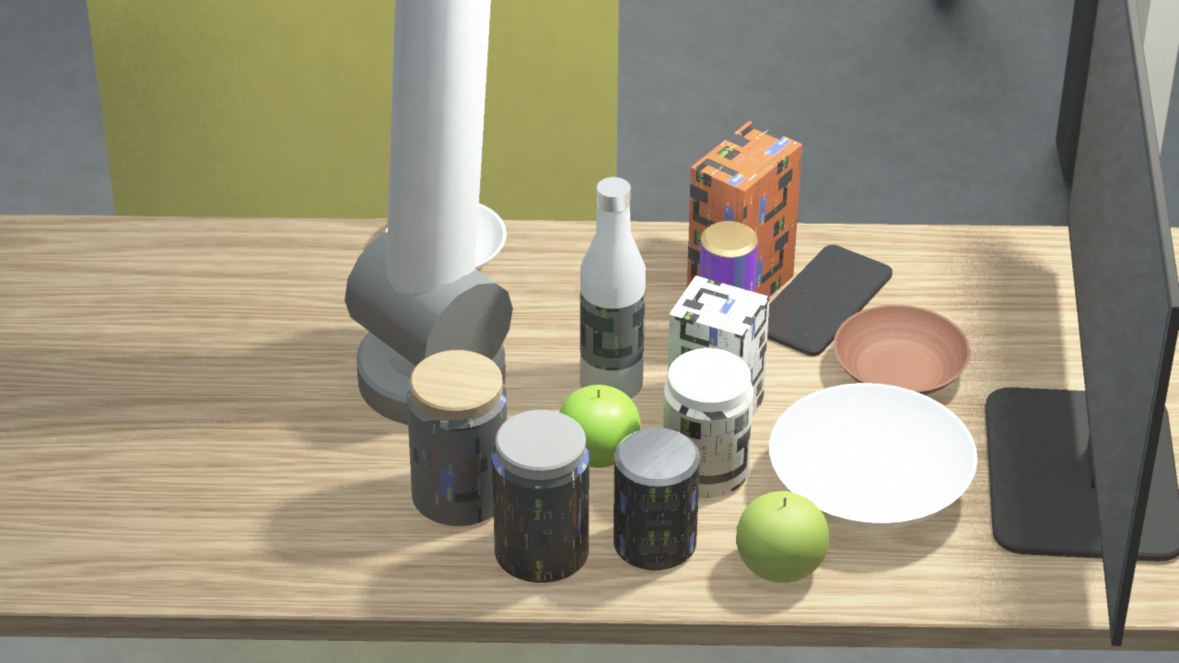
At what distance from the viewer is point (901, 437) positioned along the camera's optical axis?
2541 millimetres

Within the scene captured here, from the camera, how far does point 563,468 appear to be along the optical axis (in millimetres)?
2329

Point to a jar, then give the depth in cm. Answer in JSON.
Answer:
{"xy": [541, 496], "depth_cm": 233.8}

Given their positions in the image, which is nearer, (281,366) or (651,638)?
(651,638)

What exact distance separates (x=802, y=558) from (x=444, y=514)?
325 mm

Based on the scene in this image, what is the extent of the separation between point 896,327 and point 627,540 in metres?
0.410

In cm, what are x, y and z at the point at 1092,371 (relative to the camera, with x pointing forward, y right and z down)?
(244.4, 44.7, 3.6)

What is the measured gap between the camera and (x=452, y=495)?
2435mm

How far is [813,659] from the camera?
355.0 centimetres

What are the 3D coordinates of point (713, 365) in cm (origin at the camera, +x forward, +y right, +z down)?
(245.6, 11.0, 3.0)

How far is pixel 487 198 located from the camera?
12.607ft

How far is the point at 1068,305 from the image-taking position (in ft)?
8.895

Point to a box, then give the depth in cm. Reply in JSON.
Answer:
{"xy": [750, 198], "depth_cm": 259.7}

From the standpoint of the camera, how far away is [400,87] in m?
2.394

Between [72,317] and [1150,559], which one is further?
[72,317]

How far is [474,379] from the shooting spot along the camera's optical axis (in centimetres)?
240.4

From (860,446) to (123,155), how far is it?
158.4cm

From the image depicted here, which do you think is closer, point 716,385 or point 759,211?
point 716,385

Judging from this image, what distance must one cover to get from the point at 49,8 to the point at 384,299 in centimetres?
237.4
